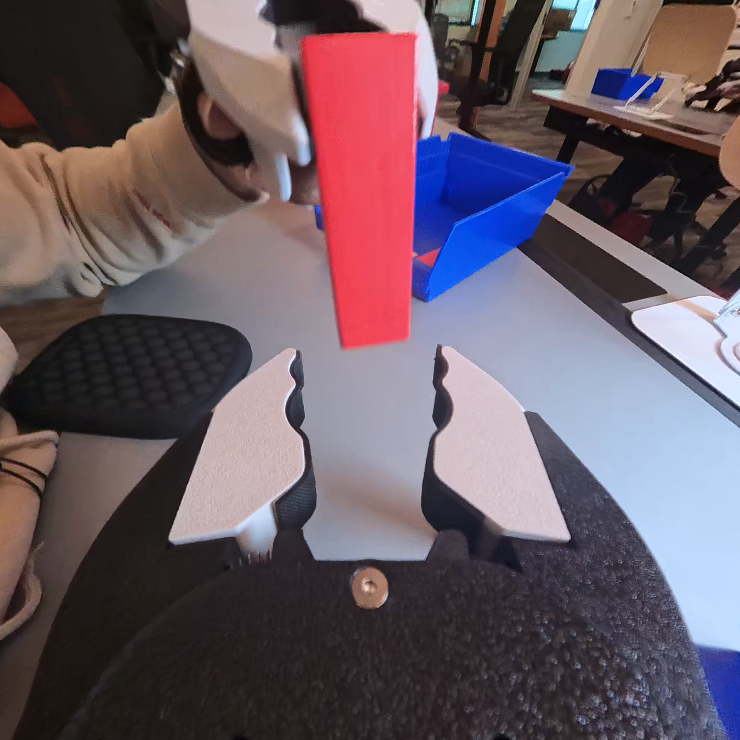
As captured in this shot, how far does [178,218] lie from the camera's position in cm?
27.5

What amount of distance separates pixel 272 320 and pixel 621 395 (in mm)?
364

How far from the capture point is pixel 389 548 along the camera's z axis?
20.7 centimetres

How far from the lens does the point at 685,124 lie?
1.32m

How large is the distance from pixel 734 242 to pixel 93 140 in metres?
3.61

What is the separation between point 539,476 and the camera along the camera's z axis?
0.07 meters

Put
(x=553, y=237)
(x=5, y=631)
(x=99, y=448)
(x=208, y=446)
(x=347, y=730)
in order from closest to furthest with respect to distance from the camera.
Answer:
(x=347, y=730) < (x=208, y=446) < (x=5, y=631) < (x=99, y=448) < (x=553, y=237)

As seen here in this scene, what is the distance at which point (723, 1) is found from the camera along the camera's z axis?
1.17 meters

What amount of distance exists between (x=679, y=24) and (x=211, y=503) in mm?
2327

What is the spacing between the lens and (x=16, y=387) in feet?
0.83

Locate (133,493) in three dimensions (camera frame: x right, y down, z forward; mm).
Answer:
(-52, 27, 69)

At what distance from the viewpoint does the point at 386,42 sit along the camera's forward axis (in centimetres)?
7.6

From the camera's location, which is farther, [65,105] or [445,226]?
[65,105]

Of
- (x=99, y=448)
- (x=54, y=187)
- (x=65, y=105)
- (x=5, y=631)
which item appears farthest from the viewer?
(x=65, y=105)

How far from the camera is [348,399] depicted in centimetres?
28.3

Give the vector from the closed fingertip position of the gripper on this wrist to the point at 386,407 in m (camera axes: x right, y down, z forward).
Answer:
(0.015, 0.042, 0.135)

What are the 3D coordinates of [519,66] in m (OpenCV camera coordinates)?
(2.231, -4.534, 4.638)

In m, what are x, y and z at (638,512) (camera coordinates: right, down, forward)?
(0.198, 0.105, 0.229)

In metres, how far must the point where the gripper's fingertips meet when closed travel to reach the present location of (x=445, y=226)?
0.45

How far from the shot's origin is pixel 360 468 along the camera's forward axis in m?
0.24

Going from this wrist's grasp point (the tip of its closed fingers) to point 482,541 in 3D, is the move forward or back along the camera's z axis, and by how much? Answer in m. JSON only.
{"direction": "back", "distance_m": 0.080}

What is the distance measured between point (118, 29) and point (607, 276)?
1.40 m

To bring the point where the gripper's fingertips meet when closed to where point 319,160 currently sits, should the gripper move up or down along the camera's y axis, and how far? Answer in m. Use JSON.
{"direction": "up", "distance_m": 0.052}

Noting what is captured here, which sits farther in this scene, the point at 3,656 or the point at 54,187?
the point at 54,187

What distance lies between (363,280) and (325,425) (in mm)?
176

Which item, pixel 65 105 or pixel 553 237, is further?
pixel 65 105

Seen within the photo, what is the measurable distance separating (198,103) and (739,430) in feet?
1.54
